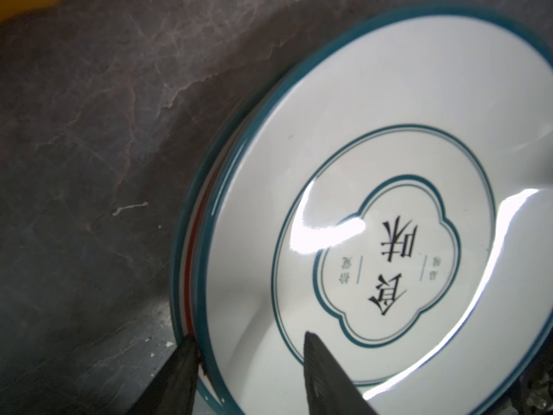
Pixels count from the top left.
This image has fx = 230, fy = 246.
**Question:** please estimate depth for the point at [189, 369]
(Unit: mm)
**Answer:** 76

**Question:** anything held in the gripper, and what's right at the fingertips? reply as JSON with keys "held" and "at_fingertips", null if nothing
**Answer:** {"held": null, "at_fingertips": "stacked plates"}

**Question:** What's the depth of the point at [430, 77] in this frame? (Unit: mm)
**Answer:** 101

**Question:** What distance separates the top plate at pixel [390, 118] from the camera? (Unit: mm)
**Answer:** 104

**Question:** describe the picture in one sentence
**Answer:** A small stack of plates sits on a dark grey veined surface, with two dark gripper fingers reaching in from the bottom near the rim.

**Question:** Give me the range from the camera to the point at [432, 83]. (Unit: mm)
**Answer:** 103

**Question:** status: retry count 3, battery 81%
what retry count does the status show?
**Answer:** The retry count is 3.

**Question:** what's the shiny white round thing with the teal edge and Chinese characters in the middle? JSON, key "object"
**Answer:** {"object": "plate"}

